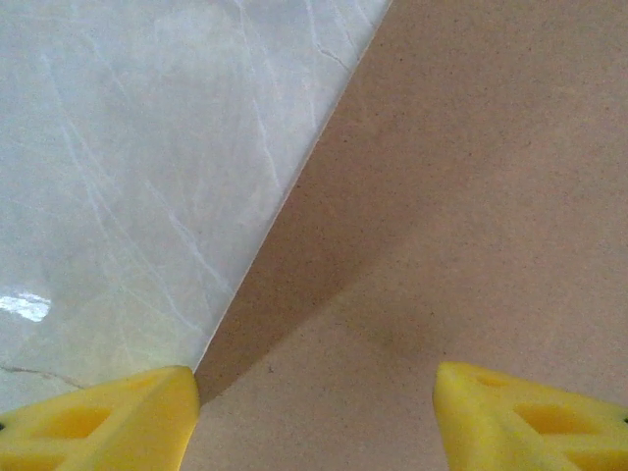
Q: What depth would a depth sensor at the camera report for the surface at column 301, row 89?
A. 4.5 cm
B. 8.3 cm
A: B
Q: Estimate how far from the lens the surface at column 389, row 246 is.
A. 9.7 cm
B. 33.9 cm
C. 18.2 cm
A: A
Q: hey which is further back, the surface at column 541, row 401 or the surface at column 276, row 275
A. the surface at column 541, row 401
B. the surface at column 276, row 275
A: B
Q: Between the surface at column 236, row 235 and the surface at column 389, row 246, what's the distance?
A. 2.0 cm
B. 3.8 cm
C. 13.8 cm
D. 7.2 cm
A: B
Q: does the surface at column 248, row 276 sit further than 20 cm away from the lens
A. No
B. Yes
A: A
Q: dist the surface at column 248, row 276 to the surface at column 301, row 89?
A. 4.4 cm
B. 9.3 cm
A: A
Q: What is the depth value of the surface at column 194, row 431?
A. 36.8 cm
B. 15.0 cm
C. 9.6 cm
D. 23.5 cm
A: C
